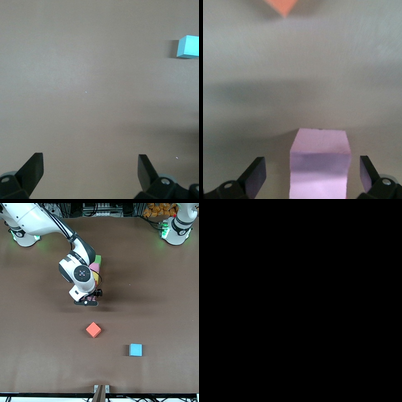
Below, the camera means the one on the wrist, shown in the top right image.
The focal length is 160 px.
How far left or right should I steer the arm to line up with the orange block near 282,7? 3.2 centimeters left
how far ahead of the gripper tips is the orange block near 282,7 along its axis ~1.9 centimeters
